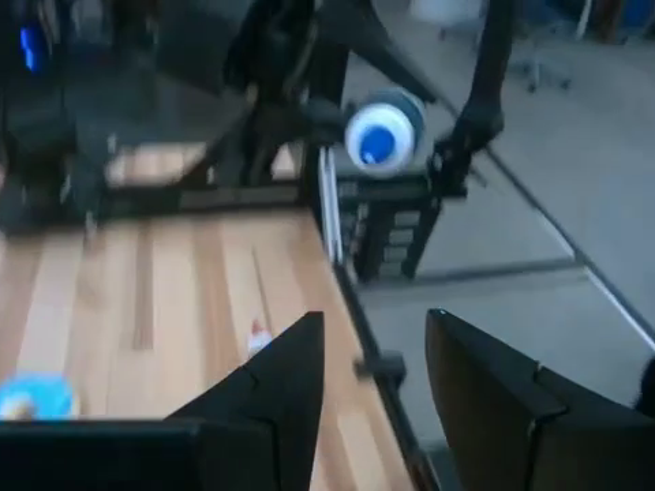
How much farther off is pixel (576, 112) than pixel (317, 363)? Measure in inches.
133.5 inches
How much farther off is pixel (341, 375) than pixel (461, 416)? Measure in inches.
16.5 inches
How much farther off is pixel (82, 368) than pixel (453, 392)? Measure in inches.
15.0 inches
